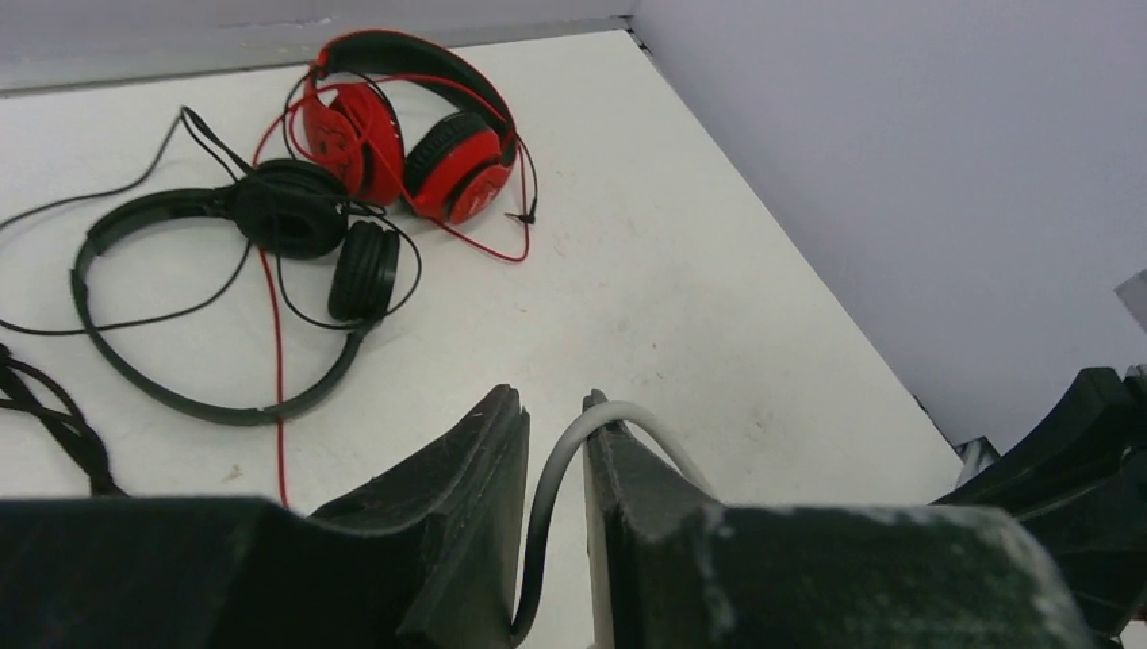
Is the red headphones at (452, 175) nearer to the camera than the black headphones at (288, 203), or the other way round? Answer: The black headphones is closest.
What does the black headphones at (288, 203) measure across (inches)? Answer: The black headphones at (288, 203): about 6.3 in.
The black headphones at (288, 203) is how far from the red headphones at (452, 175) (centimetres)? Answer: It comes to 11.3 cm.
